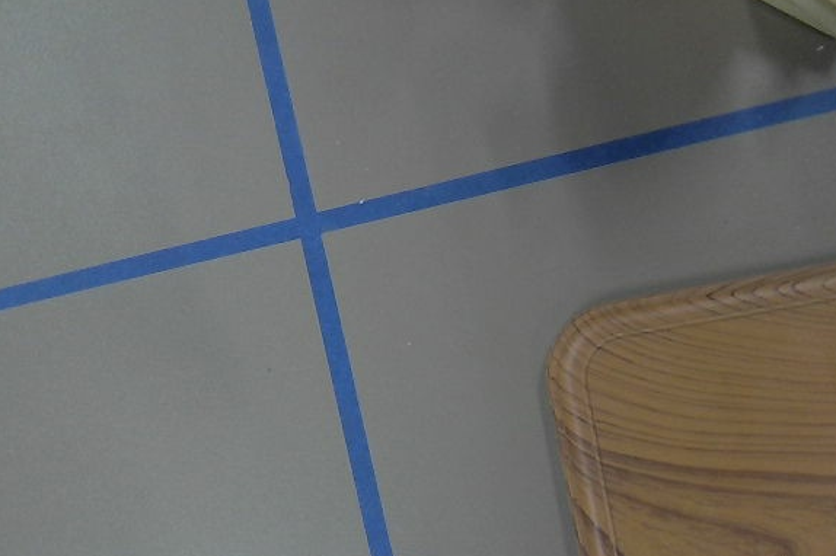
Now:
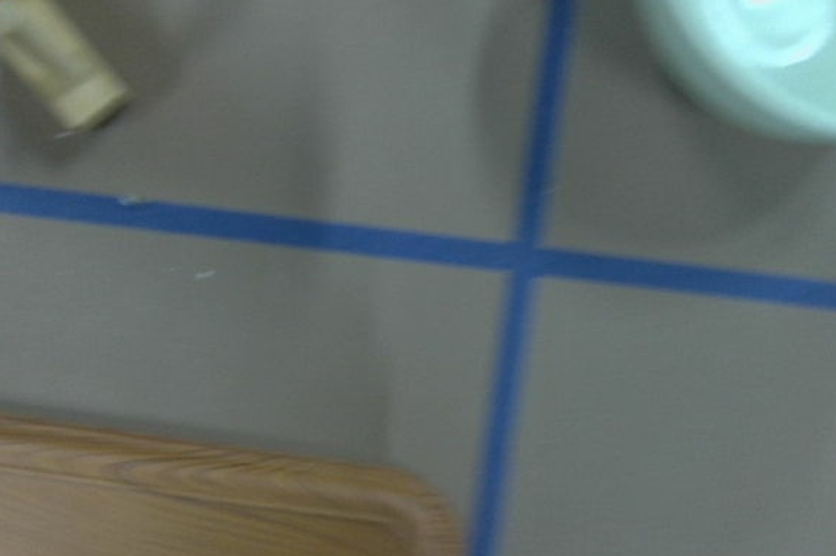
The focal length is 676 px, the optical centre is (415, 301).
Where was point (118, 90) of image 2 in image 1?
out of view
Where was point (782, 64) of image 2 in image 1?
out of view
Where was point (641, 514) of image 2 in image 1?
out of view
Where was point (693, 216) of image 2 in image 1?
out of view
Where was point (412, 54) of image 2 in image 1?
out of view
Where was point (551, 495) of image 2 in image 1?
out of view
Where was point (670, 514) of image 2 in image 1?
out of view
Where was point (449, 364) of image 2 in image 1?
out of view
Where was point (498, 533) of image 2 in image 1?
out of view
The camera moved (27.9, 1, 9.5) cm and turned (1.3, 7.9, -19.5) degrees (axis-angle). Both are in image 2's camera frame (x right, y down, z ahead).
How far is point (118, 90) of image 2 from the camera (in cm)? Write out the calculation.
Match in image 1: out of view, so can't triangulate
Depth ≈ 21.2 cm
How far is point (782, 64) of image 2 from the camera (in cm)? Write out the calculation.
Match in image 1: out of view, so can't triangulate
Depth ≈ 23.2 cm
